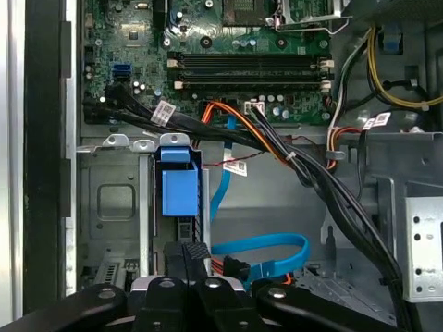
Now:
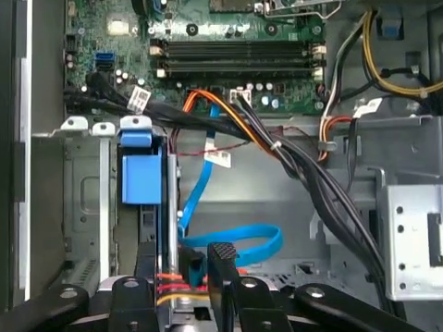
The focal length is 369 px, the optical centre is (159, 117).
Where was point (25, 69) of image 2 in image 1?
[70, 89]
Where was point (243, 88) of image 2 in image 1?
[256, 100]
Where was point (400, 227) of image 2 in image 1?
[417, 235]
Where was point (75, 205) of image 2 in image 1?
[91, 213]
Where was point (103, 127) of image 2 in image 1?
[143, 143]
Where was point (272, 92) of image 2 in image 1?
[282, 103]
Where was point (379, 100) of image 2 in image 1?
[388, 114]
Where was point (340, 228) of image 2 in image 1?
[357, 236]
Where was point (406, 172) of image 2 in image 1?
[416, 182]
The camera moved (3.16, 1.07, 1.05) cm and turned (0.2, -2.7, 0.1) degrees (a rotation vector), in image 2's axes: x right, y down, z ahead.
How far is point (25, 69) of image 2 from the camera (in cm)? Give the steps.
In image 1: (70, 89)
Lens distortion: small
Without the rotation = (70, 89) rotated by (-0.2, 2.7, -0.1) degrees = (88, 91)
Disparity in x = 88 - 25 = 63 px
Pixels from centre = 88 - 159 = -71 px
Depth = (focal length * move right - pixels from centre * move ahead) / disparity = (369 * 3.16 - (-71) * 1.05) / 63 = (1166.04 - (-74.55)) / 63 = 1240.59 / 63 = 19.7 cm
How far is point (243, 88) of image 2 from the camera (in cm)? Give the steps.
In image 1: (256, 100)
Lens distortion: small
Without the rotation = (256, 100) rotated by (-0.2, 2.7, -0.1) degrees = (275, 101)
Disparity in x = 275 - 243 = 32 px
Pixels from centre = 275 - 159 = 116 px
Depth = (focal length * move right - pixels from centre * move ahead) / disparity = (369 * 3.16 - 116 * 1.05) / 32 = (1166.04 - 121.8) / 32 = 1044.24 / 32 = 32.6 cm
